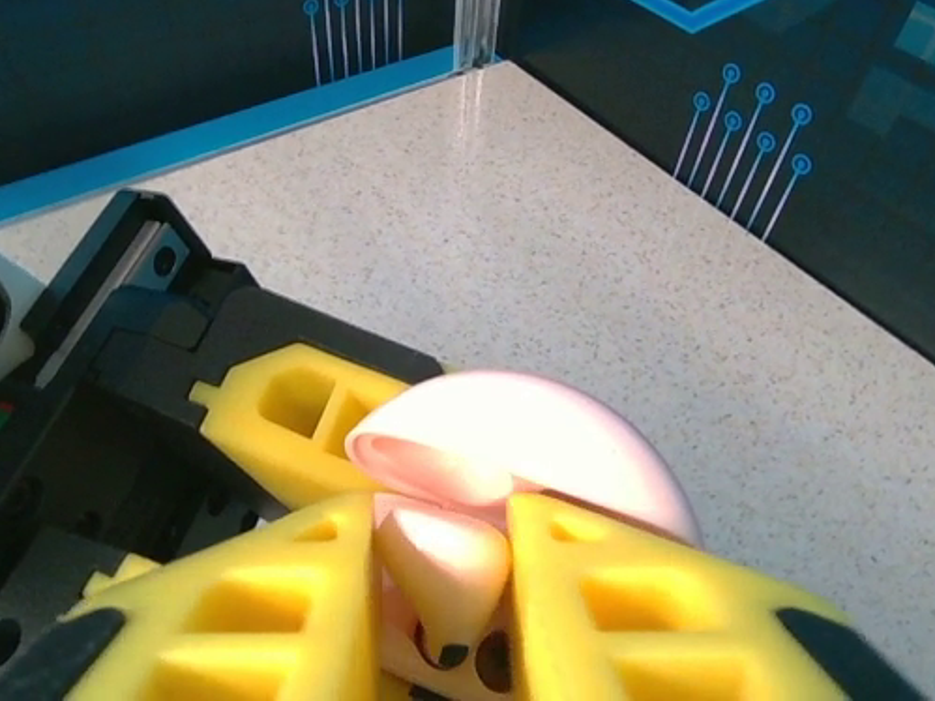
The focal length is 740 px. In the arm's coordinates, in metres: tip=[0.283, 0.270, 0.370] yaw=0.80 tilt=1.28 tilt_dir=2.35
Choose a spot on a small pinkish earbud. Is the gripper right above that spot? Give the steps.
Small pinkish earbud: pixel (441, 542)
Spot straight below the gripper: (444, 531)
Offset right in the picture ≈ -0.001 m
Offset up in the picture ≈ -0.004 m
Picture right, in the arm's axes = (cos(yaw), sin(yaw)) = (cos(0.80), sin(0.80)) = (0.697, 0.717)
Picture up, in the arm's axes = (-sin(yaw), cos(yaw)) = (-0.717, 0.697)
Move = offset right × picture right + offset up × picture up = -0.001 × (0.697, 0.717) + (-0.004) × (-0.717, 0.697) = (0.002, -0.004) m
Goal = tip + move = (0.283, 0.270) + (0.002, -0.004) = (0.285, 0.266) m
Distance to move = √(0.002² + (-0.004)²) = 0.004 m
Lined up (within 0.02 m)? 0.004 < 0.02, so yes
